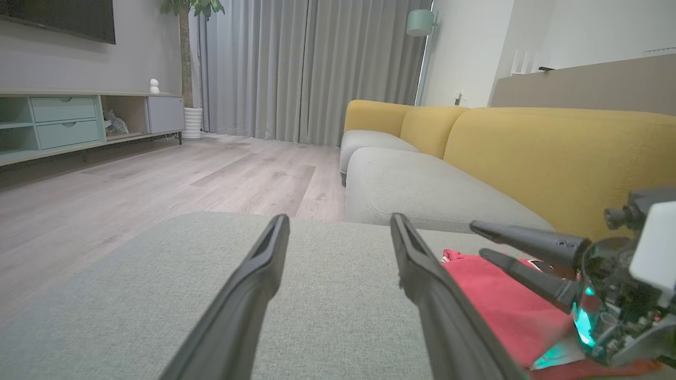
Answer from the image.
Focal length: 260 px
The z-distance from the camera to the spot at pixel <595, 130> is 0.68 metres.
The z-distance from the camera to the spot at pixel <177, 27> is 2.84 metres.
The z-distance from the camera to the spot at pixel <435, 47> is 2.93 metres.
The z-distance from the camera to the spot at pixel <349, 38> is 3.30 metres.
